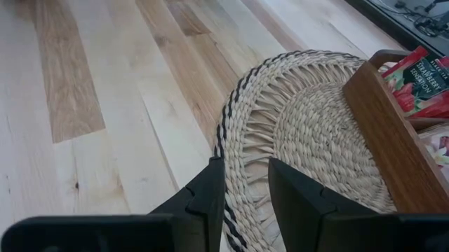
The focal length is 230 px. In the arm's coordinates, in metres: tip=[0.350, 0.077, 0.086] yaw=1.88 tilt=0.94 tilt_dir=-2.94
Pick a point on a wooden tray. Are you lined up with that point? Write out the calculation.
Wooden tray: at (393, 146)
Going straight down, the gripper lands at: (219, 213)
Error right in the picture ≈ 0.168 m
Error up in the picture ≈ 0.062 m
Picture right, in the arm's axes = (cos(yaw), sin(yaw)) = (cos(1.88), sin(1.88)) = (-0.304, 0.953)
Picture up, in the arm's axes = (-sin(yaw), cos(yaw)) = (-0.953, -0.304)
Move = error right × picture right + error up × picture up = 0.168 × (-0.304, 0.953) + 0.062 × (-0.953, -0.304) = (-0.110, 0.141) m
New position = tip + move = (0.350, 0.077) + (-0.110, 0.141) = (0.240, 0.218) m
Distance to move = √((-0.110)² + 0.141²) = 0.179 m
Lined up (within 0.02 m)? 0.179 ≥ 0.02, so no
